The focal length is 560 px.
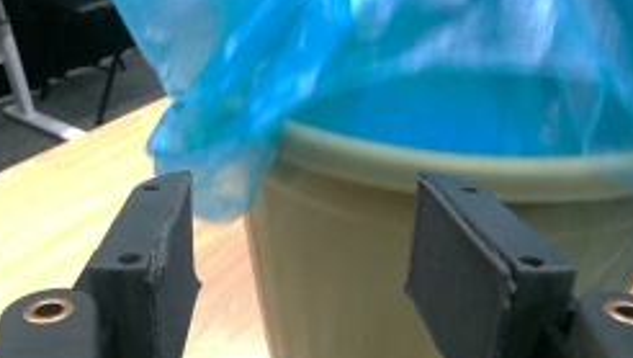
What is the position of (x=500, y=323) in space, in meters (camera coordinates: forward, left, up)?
(0.079, -0.025, -0.020)

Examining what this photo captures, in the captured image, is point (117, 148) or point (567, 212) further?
point (117, 148)

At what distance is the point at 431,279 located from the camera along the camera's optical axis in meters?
0.104

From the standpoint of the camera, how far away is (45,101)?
227.4cm

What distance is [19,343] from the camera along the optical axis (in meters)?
0.060

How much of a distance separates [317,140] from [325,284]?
70mm

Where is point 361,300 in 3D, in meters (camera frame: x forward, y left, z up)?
(0.213, -0.017, -0.046)

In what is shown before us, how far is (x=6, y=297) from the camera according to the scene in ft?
1.266

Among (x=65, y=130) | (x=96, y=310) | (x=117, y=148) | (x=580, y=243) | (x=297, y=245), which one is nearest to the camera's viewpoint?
(x=96, y=310)

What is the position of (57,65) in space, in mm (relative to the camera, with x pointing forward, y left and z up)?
(2387, 1140, 501)

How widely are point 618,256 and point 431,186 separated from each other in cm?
12.4

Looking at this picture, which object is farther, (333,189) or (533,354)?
(333,189)

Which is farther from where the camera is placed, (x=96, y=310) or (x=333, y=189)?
(x=333, y=189)

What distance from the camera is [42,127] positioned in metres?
2.024

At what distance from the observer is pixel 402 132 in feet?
0.572

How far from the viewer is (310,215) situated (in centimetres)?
19.9

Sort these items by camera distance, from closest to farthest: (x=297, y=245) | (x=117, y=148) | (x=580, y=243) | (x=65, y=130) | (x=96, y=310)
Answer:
(x=96, y=310), (x=580, y=243), (x=297, y=245), (x=117, y=148), (x=65, y=130)

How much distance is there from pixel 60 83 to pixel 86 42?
0.218 m

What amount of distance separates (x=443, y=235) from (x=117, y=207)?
1.436ft

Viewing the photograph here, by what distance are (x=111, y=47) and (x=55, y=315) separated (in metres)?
2.740

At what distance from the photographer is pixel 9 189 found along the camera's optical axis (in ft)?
1.671

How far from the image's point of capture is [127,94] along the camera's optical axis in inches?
92.19

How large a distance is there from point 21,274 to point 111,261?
394 millimetres
